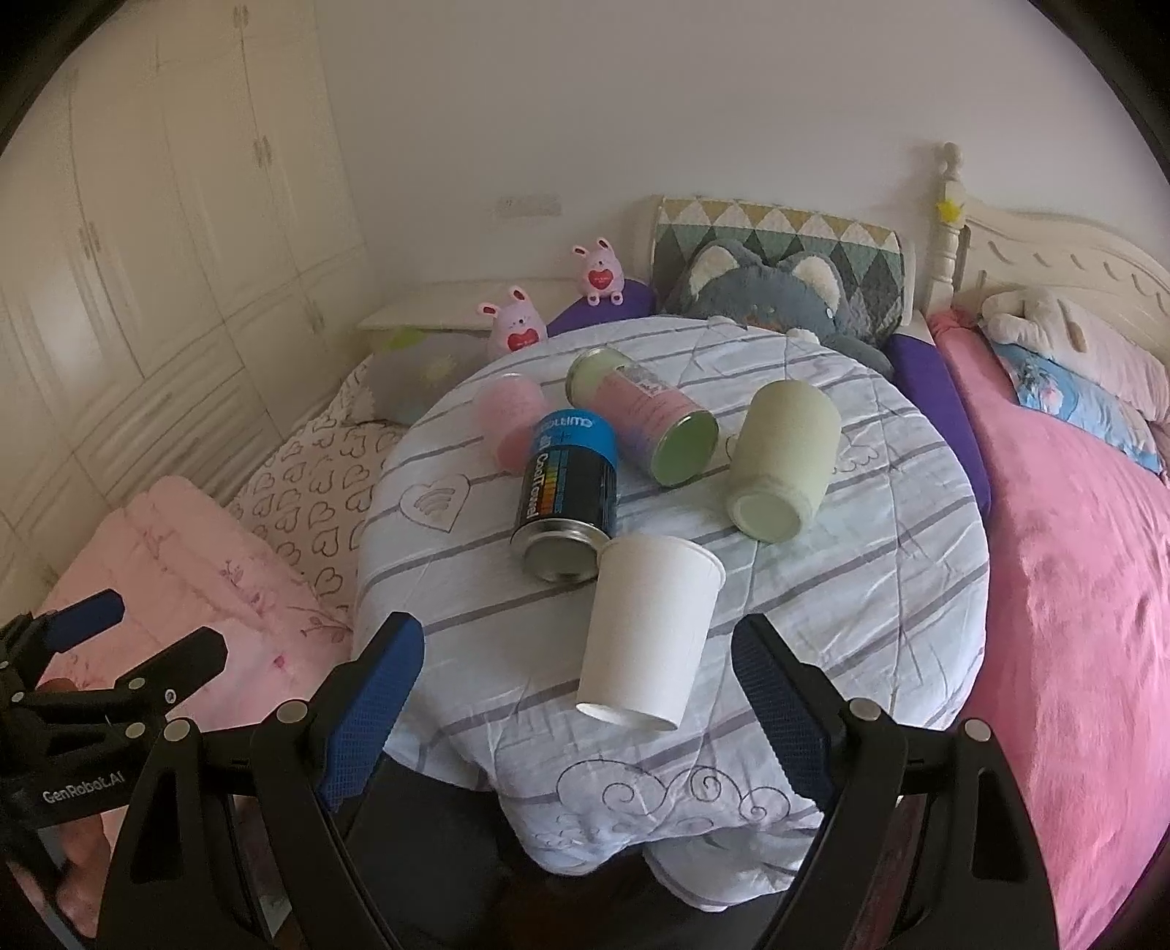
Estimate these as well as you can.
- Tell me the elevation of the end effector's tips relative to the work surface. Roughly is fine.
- 13cm.
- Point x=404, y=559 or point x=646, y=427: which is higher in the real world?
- Point x=646, y=427.
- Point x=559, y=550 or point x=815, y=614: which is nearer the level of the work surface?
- Point x=815, y=614.
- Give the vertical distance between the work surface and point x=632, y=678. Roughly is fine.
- 5cm.
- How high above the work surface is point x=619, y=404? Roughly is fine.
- 5cm.
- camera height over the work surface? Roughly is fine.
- 24cm.
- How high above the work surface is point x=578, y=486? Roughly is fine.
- 6cm.
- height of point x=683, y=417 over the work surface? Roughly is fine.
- 6cm.
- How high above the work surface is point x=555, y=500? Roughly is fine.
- 6cm.
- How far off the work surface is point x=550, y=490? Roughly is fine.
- 6cm.
